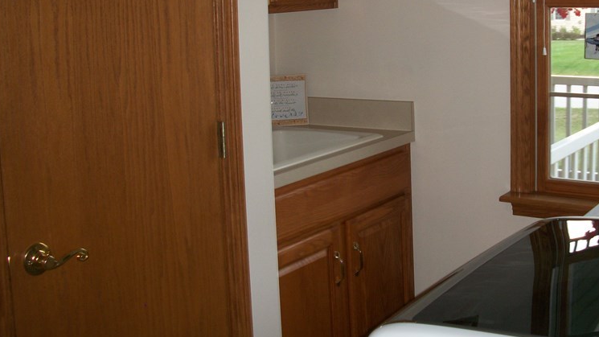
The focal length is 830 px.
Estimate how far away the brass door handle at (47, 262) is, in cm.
164.8
